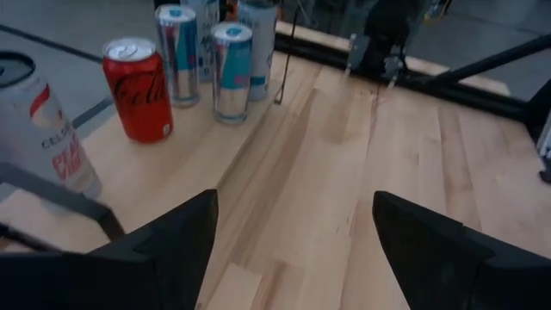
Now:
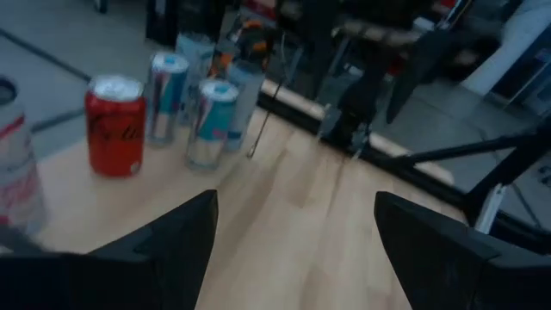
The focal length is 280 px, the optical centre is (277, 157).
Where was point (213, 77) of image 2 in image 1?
[224, 21]
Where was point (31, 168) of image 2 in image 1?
[72, 139]
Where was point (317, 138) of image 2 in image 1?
[346, 72]
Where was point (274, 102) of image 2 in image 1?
[293, 43]
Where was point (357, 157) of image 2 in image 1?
[393, 84]
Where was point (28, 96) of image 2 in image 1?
[66, 91]
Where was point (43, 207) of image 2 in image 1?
[93, 176]
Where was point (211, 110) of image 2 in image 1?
[228, 56]
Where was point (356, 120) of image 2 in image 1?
[388, 45]
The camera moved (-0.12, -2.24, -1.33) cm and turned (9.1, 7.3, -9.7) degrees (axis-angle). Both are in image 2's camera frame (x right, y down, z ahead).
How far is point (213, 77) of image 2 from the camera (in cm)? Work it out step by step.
In image 1: (224, 21)
Lens distortion: small
Corrected for the turn = (224, 21) rotated by (-9.1, -7.3, 9.7) degrees = (210, 60)
Disparity in y = 60 − 77 = -17 px
Pixels from centre = 60 − 157 = -97 px
Depth = (focal length × move down − pixels from centre × move ahead) ÷ disparity = (280 × (-2.24) − (-97) × (-1.33)) ÷ (-17) = (-627.2 − 129.01) ÷ (-17) = -756.21 ÷ (-17) = 44.5 cm
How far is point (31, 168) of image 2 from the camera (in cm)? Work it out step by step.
In image 1: (72, 139)
Lens distortion: small
Corrected for the turn = (72, 139) rotated by (-9.1, -7.3, 9.7) degrees = (16, 143)
Disparity in y = 143 − 168 = -25 px
Pixels from centre = 143 − 157 = -14 px
Depth = (focal length × move down − pixels from centre × move ahead) ÷ disparity = (280 × (-2.24) − (-14) × (-1.33)) ÷ (-25) = (-627.2 − 18.62) ÷ (-25) = -645.82 ÷ (-25) = 25.8 cm
